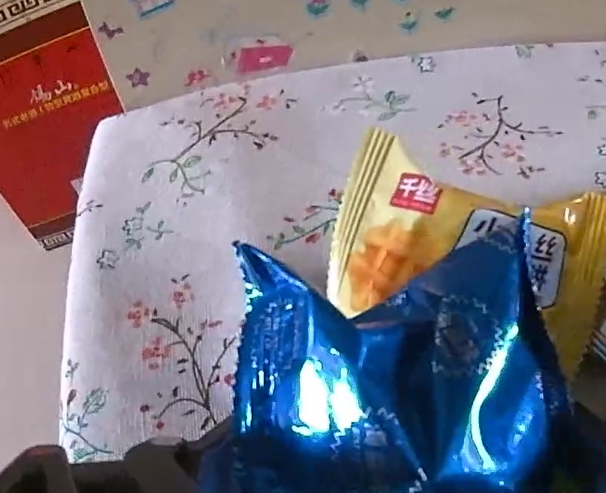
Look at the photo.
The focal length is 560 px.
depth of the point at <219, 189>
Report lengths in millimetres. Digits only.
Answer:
217
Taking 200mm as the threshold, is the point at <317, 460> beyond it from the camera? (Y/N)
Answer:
N.
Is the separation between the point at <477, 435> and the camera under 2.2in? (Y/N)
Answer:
N.
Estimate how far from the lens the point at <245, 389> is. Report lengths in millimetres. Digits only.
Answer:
115
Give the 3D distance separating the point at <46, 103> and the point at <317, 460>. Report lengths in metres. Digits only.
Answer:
0.443
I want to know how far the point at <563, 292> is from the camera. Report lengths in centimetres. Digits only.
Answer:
13.2
